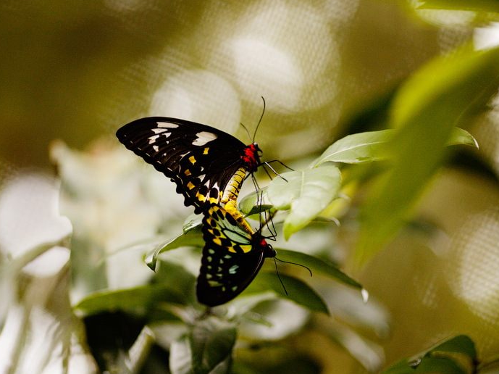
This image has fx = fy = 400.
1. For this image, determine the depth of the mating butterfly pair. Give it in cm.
Approx. 24.8 cm.
